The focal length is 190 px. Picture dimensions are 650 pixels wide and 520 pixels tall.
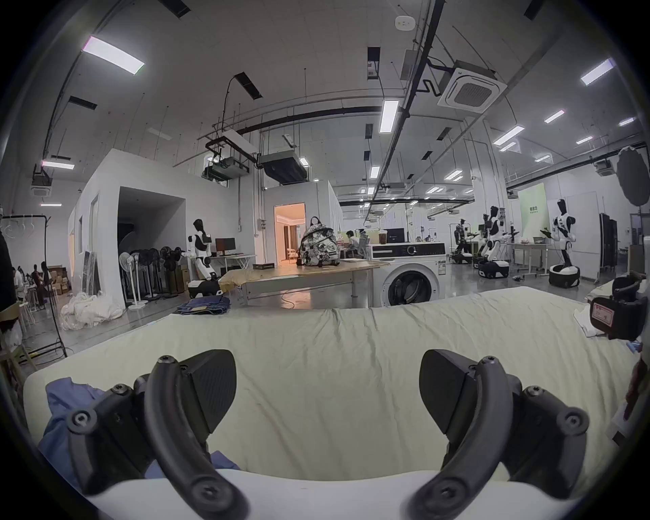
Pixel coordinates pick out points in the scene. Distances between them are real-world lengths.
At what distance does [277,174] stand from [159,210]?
379.6 centimetres

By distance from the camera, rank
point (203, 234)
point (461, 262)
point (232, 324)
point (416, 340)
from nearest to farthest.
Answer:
point (416, 340), point (232, 324), point (203, 234), point (461, 262)

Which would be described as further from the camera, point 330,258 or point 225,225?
point 225,225

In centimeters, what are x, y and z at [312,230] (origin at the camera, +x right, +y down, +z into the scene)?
(-8.5, -20.2, 127.7)

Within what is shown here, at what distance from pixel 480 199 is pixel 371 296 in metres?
6.521

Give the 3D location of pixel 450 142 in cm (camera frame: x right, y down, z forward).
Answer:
(533.2, -502.7, 608.2)

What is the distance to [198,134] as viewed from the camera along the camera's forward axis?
14.724 feet

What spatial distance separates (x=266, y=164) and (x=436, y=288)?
5354 mm

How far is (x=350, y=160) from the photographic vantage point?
8028mm

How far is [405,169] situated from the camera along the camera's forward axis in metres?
7.791

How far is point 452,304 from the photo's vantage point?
0.738 metres

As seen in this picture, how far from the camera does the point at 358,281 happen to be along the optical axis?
1417 mm

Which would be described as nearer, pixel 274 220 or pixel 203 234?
pixel 203 234

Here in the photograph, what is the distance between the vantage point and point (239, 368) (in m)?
0.407

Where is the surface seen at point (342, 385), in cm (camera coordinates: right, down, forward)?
(3.6, 27.0, 36.1)

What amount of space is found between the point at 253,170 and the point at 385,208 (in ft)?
17.562

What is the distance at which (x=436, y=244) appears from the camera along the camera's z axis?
1.296m

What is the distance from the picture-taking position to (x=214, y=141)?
3659 millimetres

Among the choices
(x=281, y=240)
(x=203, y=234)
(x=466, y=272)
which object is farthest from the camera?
(x=281, y=240)

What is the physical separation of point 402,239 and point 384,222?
1.031m

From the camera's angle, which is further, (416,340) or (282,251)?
(282,251)

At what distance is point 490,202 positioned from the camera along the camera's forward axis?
15.236 ft

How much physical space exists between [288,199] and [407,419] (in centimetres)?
686.1
